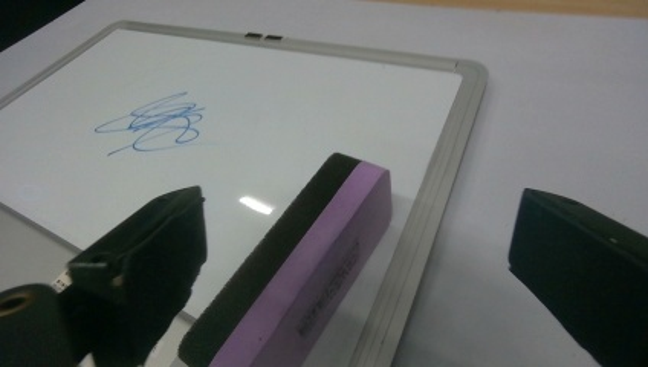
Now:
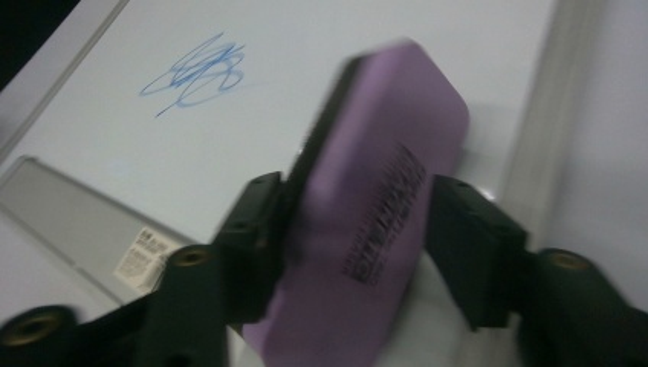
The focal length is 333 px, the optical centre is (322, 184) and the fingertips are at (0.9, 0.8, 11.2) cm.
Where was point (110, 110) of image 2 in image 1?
[58, 140]
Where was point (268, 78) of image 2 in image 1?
[222, 140]
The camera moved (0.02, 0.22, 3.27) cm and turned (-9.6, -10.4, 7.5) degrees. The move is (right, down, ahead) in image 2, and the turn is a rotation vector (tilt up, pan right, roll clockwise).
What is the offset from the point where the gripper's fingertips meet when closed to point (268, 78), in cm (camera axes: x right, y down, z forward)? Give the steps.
Same point in image 1: (222, 140)
Lens distortion: small
Corrected for the turn = (222, 140) rotated by (9.6, 10.4, -7.5) degrees = (274, 94)
Disparity in y = 94 − 78 = 16 px
Pixels from centre = 94 − 184 = -90 px
Depth = (focal length × move down − pixels from centre × move ahead) / disparity = (333 × 0.22 − (-90) × 3.27) / 16 = (73.26 − (-294.3)) / 16 = 367.56 / 16 = 23.0 cm
Right of the camera = (x − centre x) × depth / focal length = (268 − 322) × 23.0 / 333 = -3.7 cm
Down from the camera = (y − centre y) × depth / focal length = (78 − 184) × 23.0 / 333 = -7.3 cm
From the fingertips = (right, down, depth) − fingertips = (-3.7, -7.3, 23.0) − (0.9, 0.8, 11.2) = (-4.6, -8.1, 11.8) cm
Between the fingers? no
